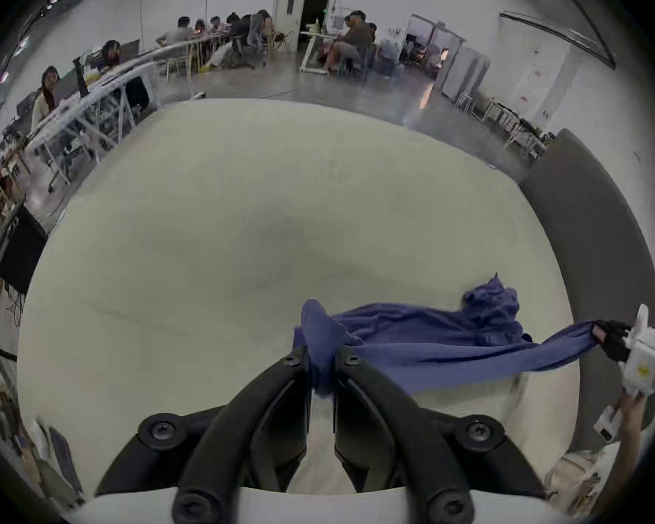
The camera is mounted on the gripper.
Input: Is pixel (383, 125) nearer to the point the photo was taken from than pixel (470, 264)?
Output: no
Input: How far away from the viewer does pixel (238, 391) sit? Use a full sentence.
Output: The estimated depth of pixel (238, 391) from the camera is 24.9 cm.
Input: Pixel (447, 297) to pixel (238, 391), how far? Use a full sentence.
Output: Measured point to point, pixel (447, 297) and pixel (238, 391) are 41.9 cm apart.
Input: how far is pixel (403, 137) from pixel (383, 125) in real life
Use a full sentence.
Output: The estimated distance from pixel (403, 137) to pixel (383, 125) is 9.7 cm.
